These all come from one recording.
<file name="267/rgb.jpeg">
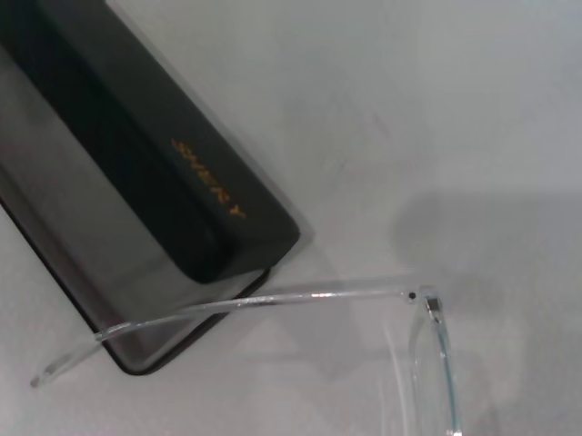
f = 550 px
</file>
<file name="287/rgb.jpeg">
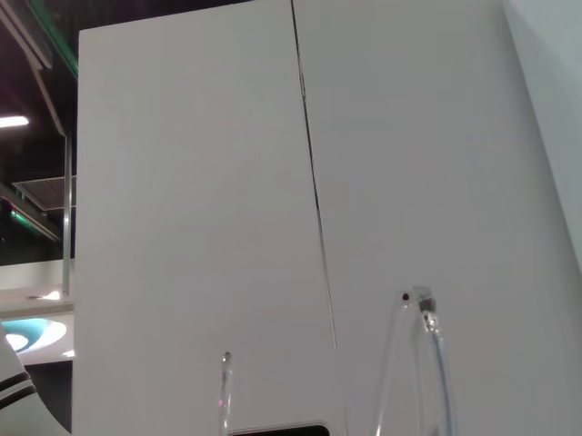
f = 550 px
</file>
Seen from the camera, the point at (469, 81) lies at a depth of 84.9 centimetres.
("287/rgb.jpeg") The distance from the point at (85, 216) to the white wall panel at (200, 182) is 19.3 centimetres.
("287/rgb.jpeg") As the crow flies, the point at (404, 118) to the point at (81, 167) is 52.5 centimetres.
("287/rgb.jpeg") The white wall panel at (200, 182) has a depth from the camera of 86.5 centimetres.
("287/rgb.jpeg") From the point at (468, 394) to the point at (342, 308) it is 20.3 centimetres.
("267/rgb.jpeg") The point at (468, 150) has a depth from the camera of 20.5 centimetres.
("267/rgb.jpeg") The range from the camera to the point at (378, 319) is 20.6 centimetres.
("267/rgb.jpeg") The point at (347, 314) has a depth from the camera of 20.8 centimetres.
